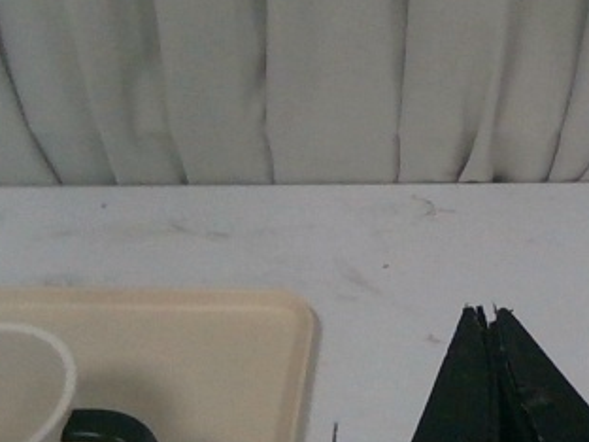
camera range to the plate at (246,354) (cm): 47.3
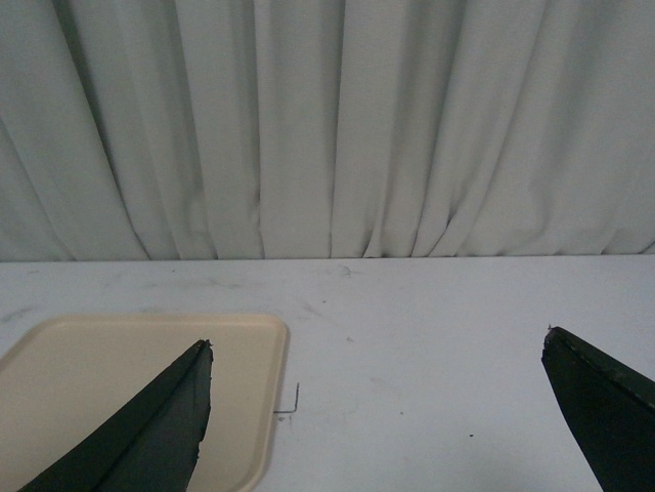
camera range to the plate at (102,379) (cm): 42.7
